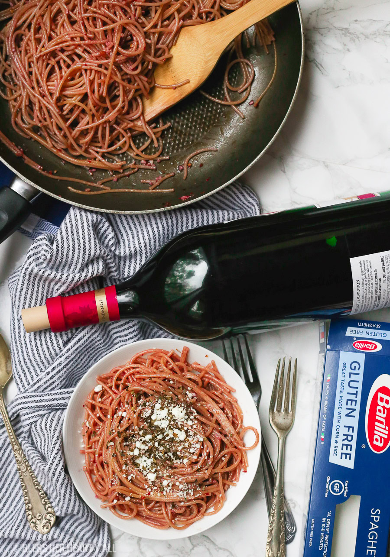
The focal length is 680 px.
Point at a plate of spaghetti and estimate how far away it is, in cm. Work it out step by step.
Location: (161, 439)
Edge pixels: (126, 345), (196, 532)
Apparent size = sqrt((196 - 126)^2 + (532 - 345)^2) = 200 px
Physical size ≈ 17.9 cm
Depth = focal length * physical size / apparent size = 680 * 17.9 / 200 = 60.9 cm
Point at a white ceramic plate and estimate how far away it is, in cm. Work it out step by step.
Location: (79, 417)
Edge pixels: (66, 414), (258, 464)
Apparent size = sqrt((258 - 66)^2 + (464 - 414)^2) = 198 px
Physical size ≈ 17.8 cm
Depth = focal length * physical size / apparent size = 680 * 17.8 / 198 = 61.1 cm
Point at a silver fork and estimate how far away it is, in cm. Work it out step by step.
Location: (265, 452)
Edge pixels: (237, 337), (288, 542)
Apparent size = sqrt((288 - 237)^2 + (542 - 337)^2) = 211 px
Physical size ≈ 19.9 cm
Depth = focal length * physical size / apparent size = 680 * 19.9 / 211 = 64.1 cm
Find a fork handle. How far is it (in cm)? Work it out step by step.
Location: (269, 492)
Edge pixels: (261, 435), (292, 539)
Apparent size = sqrt((292 - 261)^2 + (539 - 435)^2) = 109 px
Physical size ≈ 10.2 cm
Depth = focal length * physical size / apparent size = 680 * 10.2 / 109 = 63.6 cm
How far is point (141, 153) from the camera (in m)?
0.636
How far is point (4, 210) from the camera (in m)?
0.592
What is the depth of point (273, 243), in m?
0.569
